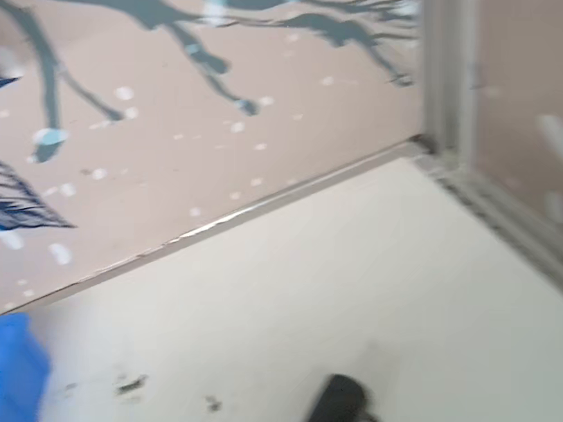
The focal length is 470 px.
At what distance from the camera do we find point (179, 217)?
0.540 meters

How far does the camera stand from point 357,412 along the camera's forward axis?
0.289 metres

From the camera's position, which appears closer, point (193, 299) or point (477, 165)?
point (193, 299)

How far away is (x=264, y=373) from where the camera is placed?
0.372 m

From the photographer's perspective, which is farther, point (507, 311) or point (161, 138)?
point (161, 138)

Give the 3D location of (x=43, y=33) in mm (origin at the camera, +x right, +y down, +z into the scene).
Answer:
(-219, -152, 400)

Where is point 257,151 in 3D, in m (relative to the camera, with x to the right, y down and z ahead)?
(-0.032, -0.062, 0.534)

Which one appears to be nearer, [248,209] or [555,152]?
[555,152]

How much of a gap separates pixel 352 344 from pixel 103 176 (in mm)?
301

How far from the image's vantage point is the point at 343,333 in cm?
38.9

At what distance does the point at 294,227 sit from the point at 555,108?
23.6cm

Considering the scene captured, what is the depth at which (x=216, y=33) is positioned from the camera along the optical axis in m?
0.456

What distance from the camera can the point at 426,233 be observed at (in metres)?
0.451

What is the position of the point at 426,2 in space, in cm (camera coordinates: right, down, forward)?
(13.5, -19.1, 50.1)

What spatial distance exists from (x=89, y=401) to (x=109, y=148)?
0.783 ft

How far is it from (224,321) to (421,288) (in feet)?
0.550

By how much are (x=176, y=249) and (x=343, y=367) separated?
0.233m

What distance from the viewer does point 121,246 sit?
532mm

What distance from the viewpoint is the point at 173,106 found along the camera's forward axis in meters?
0.476

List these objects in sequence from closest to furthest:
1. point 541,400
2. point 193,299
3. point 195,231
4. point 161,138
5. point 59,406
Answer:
point 541,400, point 59,406, point 193,299, point 161,138, point 195,231

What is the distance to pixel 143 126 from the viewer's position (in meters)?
0.475

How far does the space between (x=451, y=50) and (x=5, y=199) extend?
1.591 ft

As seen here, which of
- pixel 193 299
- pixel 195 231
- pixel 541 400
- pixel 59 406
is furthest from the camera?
pixel 195 231
